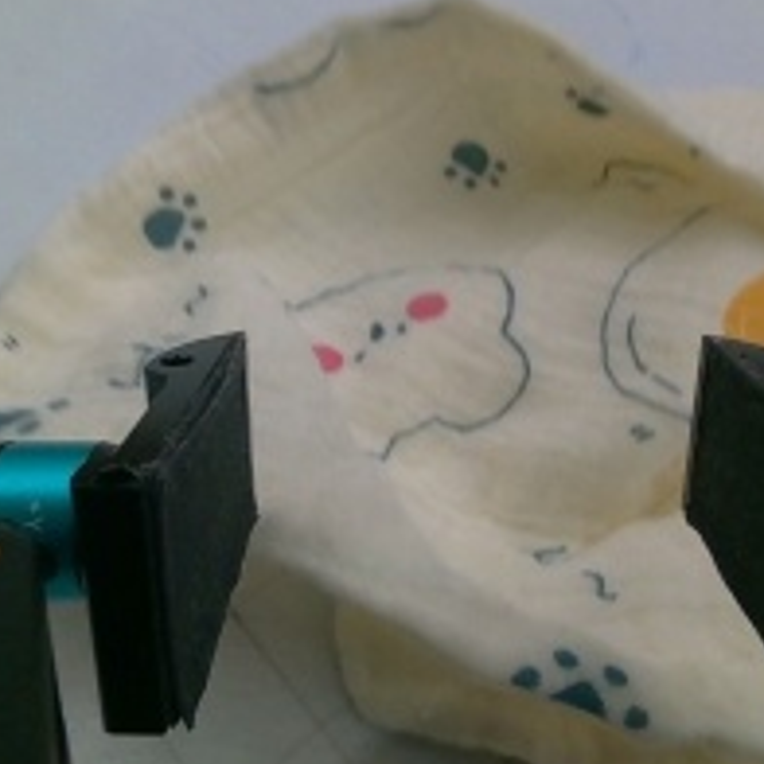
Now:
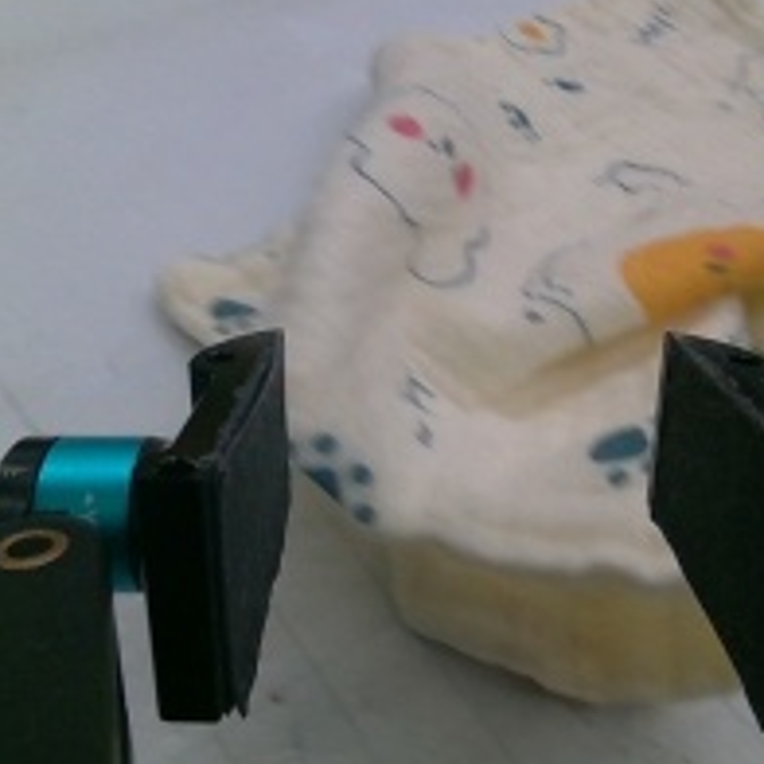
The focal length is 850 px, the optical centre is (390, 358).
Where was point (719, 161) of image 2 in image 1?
hidden
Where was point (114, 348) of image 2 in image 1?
out of view
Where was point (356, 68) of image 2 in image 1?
[178, 31]
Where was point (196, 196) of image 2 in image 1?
out of view
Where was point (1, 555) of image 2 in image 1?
on the gripper
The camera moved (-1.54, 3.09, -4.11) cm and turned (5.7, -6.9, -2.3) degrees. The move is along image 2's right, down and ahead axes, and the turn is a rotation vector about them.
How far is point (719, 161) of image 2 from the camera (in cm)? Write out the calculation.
Same point in image 1: hidden, so can't triangulate
Estimated depth ≈ 25.7 cm
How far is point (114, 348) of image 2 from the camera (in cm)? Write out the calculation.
Same point in image 1: out of view, so can't triangulate
Estimated depth ≈ 20.1 cm
